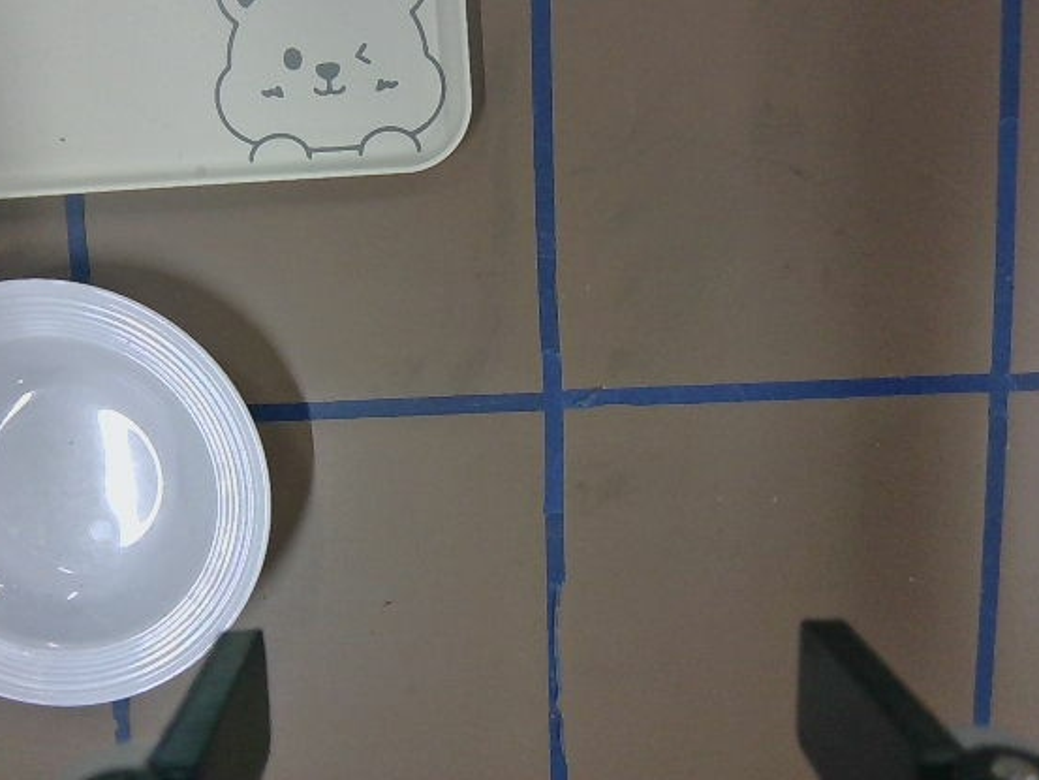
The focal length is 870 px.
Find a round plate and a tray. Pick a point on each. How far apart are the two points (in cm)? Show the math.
Round plate: at (64, 487), depth ≈ 47.1 cm
Tray: at (76, 32), depth ≈ 43.9 cm
Offset in the image plane ≈ 23.5 cm
Depth offset = 47.1 − 43.9 = 3.2 cm
Total distance = √(offset in the image plane² + depth offset²) = √(23.5² + 3.2²) = 23.7 cm
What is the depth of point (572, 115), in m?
0.45
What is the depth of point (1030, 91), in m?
0.44
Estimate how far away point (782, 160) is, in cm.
44.8
